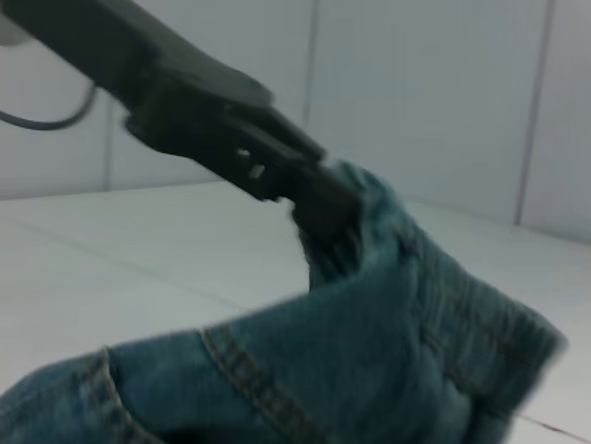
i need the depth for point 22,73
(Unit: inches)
39.4 inches.
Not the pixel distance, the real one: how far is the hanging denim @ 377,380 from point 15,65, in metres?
Best guess: 0.764 metres.
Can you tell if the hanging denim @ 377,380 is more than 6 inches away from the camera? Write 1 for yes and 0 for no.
1
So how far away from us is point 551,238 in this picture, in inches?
About 45.2 inches from the camera.
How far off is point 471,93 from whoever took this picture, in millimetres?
Point 471,93 sits about 1208 millimetres away.
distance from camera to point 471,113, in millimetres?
Around 1211 millimetres.
